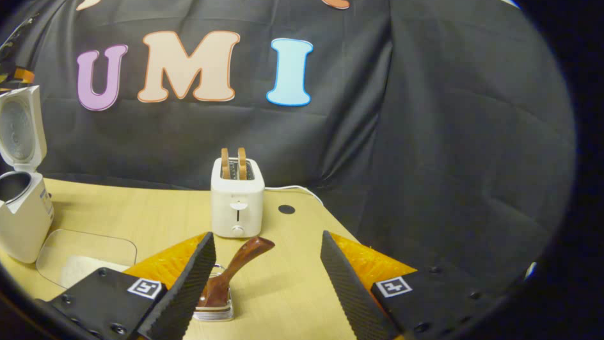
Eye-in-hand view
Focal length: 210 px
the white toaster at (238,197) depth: 45cm
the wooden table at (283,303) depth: 33cm
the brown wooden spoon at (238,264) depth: 26cm
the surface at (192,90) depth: 64cm
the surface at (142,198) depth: 55cm
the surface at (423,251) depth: 71cm
